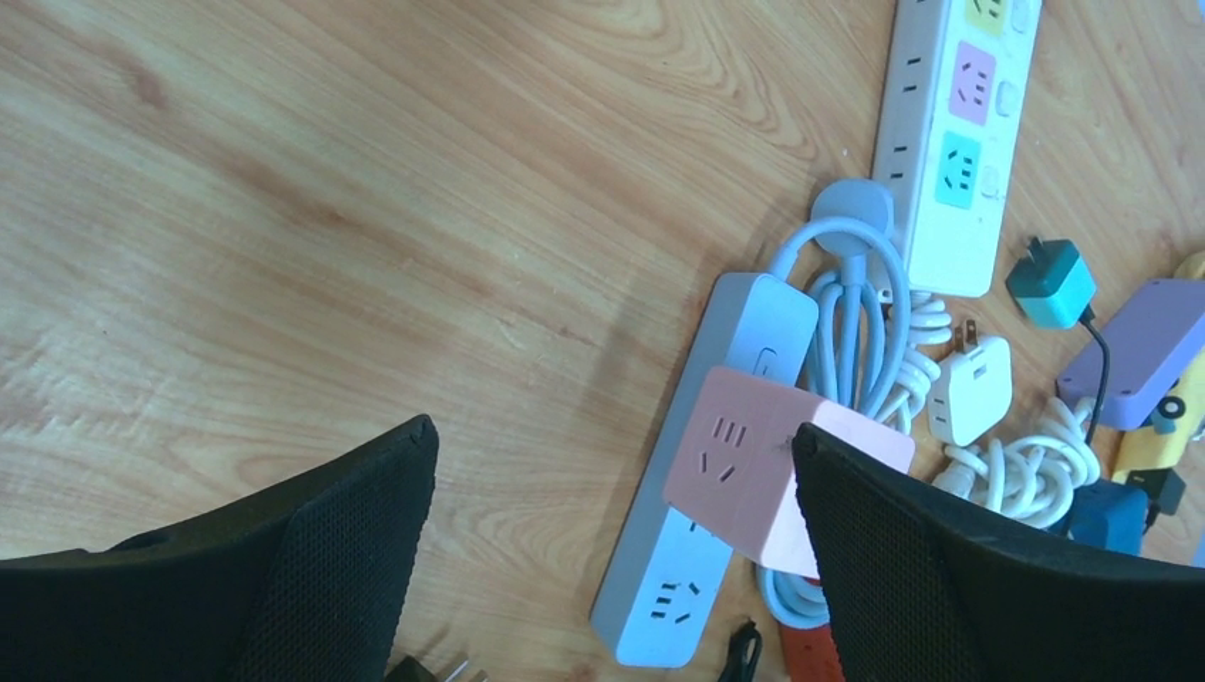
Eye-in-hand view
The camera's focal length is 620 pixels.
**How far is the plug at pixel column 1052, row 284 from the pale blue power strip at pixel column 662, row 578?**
~0.313 m.

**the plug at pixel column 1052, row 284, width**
~0.053 m.

